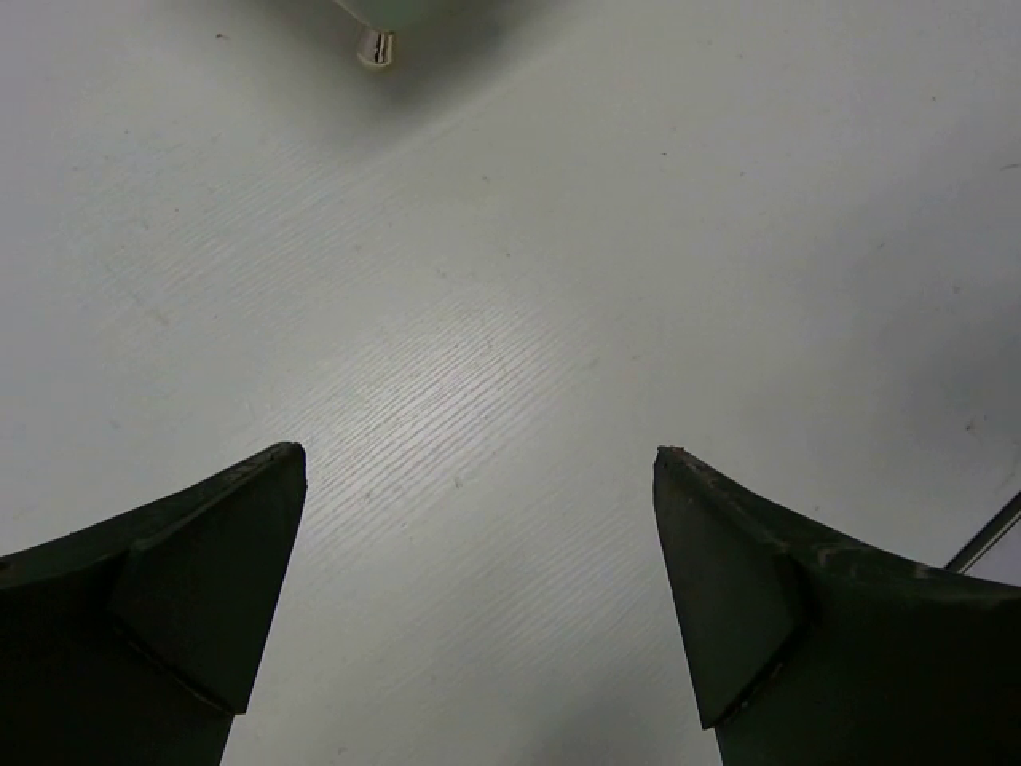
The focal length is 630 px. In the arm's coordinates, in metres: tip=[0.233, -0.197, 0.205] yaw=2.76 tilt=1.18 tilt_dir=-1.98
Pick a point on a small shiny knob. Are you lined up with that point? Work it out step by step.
Small shiny knob: at (374, 40)
Spot straight below the gripper: (462, 524)
Offset right in the image ≈ -0.062 m
Offset up in the image ≈ 0.282 m
Image right, in the arm's axes = (cos(yaw), sin(yaw)) = (cos(2.76), sin(2.76)) = (-0.928, 0.372)
Image up, in the arm's axes = (-sin(yaw), cos(yaw)) = (-0.372, -0.928)
Move = offset right × image right + offset up × image up = -0.062 × (-0.928, 0.372) + 0.282 × (-0.372, -0.928) = (-0.047, -0.285) m
New position = tip + move = (0.233, -0.197) + (-0.047, -0.285) = (0.186, -0.482) m
Length of the move = √((-0.047)² + (-0.285)²) = 0.289 m
Lined up (within 0.02 m)? 0.289 ≥ 0.02, so no
